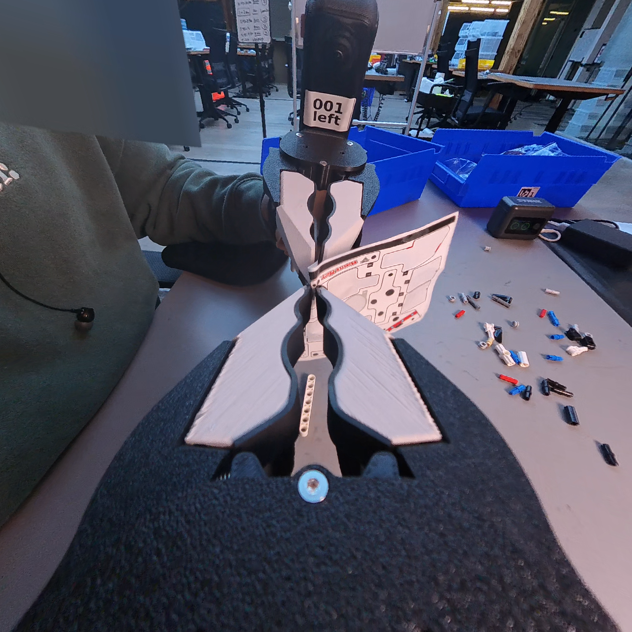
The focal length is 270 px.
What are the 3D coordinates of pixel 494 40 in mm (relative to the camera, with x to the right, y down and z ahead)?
(2638, -4075, 3924)

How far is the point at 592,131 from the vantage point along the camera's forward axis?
4164mm

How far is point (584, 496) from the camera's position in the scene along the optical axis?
196mm

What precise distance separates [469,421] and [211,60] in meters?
5.042

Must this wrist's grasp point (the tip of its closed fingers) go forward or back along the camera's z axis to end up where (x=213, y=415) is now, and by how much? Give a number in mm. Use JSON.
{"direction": "back", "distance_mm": 83}

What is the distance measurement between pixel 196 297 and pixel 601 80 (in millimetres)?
6821

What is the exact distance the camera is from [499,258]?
0.424 meters

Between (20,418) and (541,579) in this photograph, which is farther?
(20,418)

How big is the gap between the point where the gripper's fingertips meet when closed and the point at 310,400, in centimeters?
12.3

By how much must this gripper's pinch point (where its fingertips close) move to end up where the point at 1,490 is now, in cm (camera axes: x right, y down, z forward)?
(-19.6, 12.3, 1.2)

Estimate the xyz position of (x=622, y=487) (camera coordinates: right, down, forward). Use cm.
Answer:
(23.2, 13.0, 20.0)

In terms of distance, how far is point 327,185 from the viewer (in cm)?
22.0

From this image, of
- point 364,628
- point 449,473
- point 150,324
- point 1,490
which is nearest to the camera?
point 364,628

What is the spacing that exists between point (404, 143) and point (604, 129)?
19.483 ft

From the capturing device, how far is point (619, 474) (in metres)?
0.207

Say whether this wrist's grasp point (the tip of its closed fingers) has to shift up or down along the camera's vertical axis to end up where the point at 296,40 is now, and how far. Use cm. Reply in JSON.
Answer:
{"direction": "up", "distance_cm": 188.5}

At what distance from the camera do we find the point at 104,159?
272 mm

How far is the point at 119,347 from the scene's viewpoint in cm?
25.5

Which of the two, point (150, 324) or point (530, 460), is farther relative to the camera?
point (150, 324)

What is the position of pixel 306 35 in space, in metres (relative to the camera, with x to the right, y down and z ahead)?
(-0.006, -0.177, 0.167)

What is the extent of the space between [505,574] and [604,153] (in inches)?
31.86

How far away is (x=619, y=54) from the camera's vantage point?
377.4cm

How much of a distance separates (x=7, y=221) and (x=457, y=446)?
0.947 feet

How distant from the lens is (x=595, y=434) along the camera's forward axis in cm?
22.8

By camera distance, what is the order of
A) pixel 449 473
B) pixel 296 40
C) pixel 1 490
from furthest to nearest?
pixel 296 40
pixel 1 490
pixel 449 473

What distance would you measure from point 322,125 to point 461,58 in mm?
6001

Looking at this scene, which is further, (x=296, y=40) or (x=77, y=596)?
(x=296, y=40)
